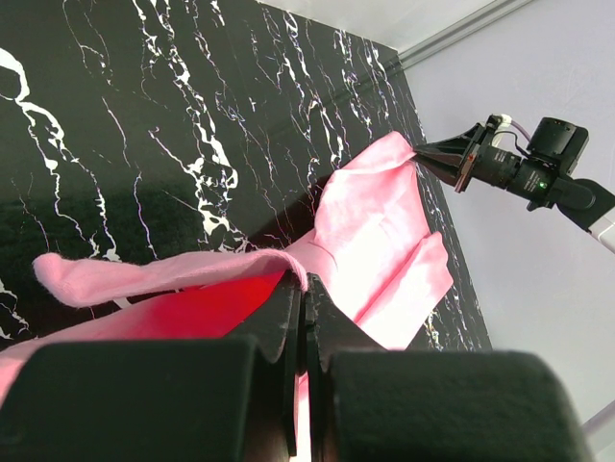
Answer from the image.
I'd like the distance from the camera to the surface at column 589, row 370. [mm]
770 millimeters
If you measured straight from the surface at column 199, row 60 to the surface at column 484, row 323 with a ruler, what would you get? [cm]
77.2 centimeters
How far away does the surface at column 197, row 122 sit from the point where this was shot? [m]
0.338 meters
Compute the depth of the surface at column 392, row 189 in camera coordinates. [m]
0.592 meters
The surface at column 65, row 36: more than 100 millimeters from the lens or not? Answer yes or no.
yes
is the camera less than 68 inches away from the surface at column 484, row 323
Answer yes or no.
yes
